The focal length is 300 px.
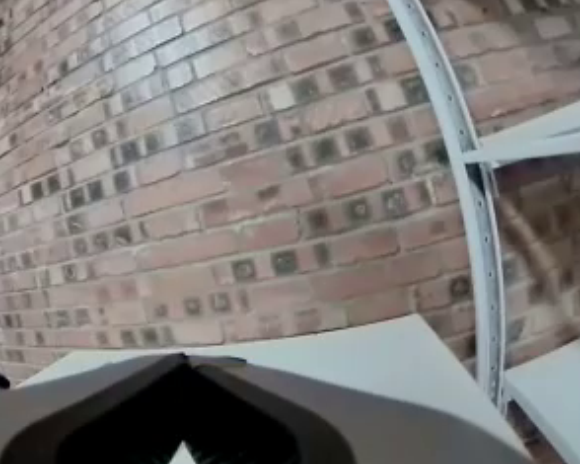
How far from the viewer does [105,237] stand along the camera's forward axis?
0.592m

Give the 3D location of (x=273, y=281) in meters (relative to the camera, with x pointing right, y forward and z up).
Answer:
(-0.030, 0.581, -0.095)

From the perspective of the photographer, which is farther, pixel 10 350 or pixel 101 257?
pixel 10 350

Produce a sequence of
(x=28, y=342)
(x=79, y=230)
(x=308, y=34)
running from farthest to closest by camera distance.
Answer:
(x=28, y=342) → (x=79, y=230) → (x=308, y=34)

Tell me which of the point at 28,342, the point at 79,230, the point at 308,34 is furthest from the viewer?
the point at 28,342

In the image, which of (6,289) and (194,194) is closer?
(194,194)

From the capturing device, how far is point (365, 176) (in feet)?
1.814

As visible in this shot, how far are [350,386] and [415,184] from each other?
0.351m

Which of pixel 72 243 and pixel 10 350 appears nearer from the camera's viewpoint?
pixel 72 243

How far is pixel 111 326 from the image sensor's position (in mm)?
614

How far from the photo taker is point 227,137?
1.822 feet

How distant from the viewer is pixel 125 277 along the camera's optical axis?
0.598m

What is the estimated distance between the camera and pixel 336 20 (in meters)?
0.522

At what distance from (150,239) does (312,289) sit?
347 mm

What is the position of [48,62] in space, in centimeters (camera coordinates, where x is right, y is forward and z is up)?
(-63.0, 55.3, 47.6)

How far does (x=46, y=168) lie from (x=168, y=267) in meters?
0.441

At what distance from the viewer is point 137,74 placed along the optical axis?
549 mm

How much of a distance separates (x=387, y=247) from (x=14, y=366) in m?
1.133

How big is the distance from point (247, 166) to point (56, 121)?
1.746 feet

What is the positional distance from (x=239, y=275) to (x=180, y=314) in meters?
0.162

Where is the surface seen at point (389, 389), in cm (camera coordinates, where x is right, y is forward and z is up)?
(13.4, 37.5, -19.7)

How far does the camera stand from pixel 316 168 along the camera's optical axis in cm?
55.5

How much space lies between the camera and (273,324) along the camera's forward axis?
59.0cm
